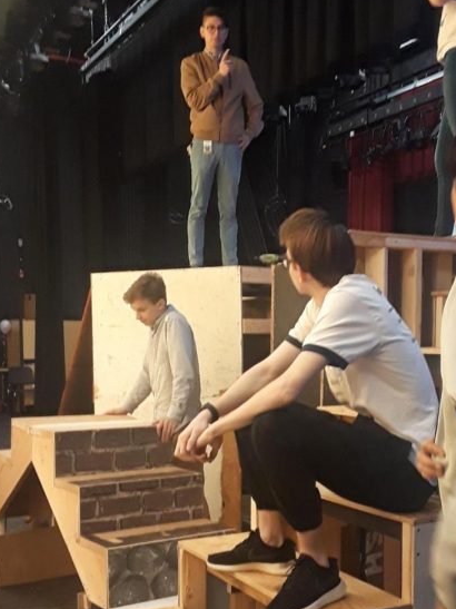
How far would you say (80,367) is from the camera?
5.06m

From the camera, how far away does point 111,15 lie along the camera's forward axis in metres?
8.50

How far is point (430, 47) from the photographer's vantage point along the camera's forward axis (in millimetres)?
6144

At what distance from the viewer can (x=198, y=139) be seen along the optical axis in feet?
16.9

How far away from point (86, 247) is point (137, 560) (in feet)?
25.9

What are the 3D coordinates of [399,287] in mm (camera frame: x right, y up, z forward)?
(691, 66, 3167)

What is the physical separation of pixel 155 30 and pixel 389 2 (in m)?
3.66

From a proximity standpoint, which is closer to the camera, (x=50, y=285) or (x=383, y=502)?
(x=383, y=502)

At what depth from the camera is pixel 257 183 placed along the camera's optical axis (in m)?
9.12

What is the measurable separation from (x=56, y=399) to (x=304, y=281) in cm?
855

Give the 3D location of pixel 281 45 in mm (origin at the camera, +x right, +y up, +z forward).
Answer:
(406, 1909, 6070)

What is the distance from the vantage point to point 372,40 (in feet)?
16.5

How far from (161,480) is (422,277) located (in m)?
1.37

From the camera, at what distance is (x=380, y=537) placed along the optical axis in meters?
2.89

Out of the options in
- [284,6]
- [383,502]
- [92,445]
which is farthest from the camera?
[284,6]

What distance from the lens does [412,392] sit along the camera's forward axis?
202 cm

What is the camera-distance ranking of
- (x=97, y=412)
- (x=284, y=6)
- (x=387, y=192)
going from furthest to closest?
(x=387, y=192) → (x=284, y=6) → (x=97, y=412)

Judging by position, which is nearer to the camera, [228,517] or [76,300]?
[228,517]

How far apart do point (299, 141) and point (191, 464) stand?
6.07 m

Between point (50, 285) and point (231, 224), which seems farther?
point (50, 285)

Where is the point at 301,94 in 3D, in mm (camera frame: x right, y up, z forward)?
(594, 1662, 6467)

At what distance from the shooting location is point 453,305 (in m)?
1.06

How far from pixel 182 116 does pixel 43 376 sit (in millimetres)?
4075
